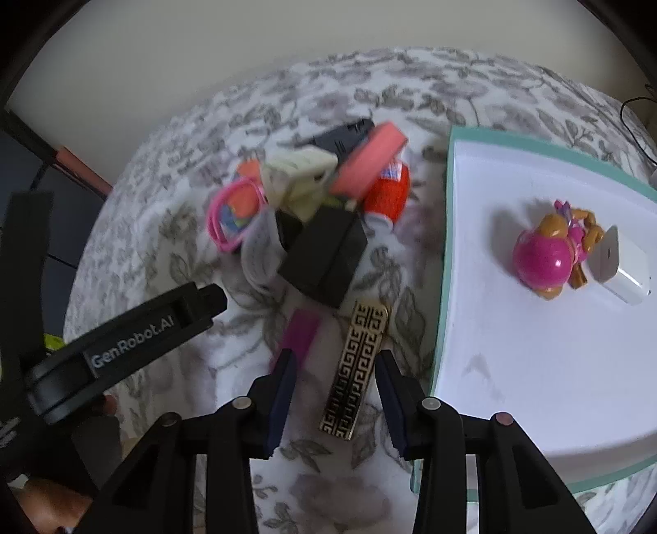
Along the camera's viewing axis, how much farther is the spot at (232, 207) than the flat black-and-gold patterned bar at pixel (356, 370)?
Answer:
2.3 inches
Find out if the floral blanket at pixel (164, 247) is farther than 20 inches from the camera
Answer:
No
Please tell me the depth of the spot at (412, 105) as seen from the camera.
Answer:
7.9 inches
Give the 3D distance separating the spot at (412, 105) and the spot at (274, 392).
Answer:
10.8 inches
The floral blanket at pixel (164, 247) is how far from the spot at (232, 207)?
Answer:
5.2 inches
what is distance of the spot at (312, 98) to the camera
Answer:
10.1 inches
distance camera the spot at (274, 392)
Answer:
3.4 inches
